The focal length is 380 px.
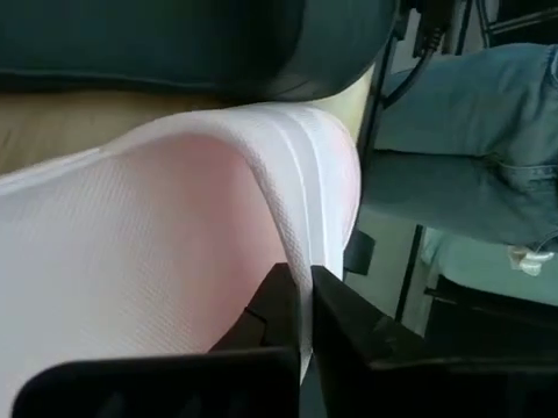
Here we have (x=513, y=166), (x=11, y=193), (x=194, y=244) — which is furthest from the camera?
(x=513, y=166)

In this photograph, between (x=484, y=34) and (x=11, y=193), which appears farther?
(x=484, y=34)

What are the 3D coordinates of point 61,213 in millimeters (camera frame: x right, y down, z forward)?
(-72, 1, 122)

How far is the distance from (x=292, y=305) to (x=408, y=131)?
77.0 cm

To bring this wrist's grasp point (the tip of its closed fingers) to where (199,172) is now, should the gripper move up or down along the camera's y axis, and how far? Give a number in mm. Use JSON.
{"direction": "up", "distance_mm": 33}

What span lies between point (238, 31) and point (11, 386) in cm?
14.8

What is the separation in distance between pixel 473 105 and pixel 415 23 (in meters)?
0.520

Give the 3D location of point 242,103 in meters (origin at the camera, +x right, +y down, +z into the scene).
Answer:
(-0.015, -0.044, 0.157)

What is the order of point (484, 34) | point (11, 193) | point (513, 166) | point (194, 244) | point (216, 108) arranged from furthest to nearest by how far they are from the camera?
point (484, 34) → point (513, 166) → point (216, 108) → point (194, 244) → point (11, 193)

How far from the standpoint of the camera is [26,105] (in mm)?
118

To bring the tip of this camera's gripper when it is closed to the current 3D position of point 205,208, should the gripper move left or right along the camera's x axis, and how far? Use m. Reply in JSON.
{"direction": "left", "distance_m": 0.035}

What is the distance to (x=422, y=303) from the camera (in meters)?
2.213

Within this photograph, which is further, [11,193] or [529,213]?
[529,213]

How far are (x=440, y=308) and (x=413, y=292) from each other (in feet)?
0.845

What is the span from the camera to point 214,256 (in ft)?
0.463

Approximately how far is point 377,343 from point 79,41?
0.114 meters

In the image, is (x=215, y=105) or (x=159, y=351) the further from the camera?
(x=215, y=105)

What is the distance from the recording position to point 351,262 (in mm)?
239

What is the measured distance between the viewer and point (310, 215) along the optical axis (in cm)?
11.8

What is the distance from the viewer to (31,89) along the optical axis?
0.110m

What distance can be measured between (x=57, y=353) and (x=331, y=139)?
0.424 feet

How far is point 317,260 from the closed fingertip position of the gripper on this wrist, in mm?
12

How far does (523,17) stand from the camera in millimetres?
2063

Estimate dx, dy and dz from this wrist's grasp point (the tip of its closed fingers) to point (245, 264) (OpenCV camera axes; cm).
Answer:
(-2.0, 0.1, 3.2)

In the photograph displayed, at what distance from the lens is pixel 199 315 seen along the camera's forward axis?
137mm

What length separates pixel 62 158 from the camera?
0.406 feet

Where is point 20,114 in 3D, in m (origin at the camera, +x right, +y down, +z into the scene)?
(-0.083, -0.030, 0.118)
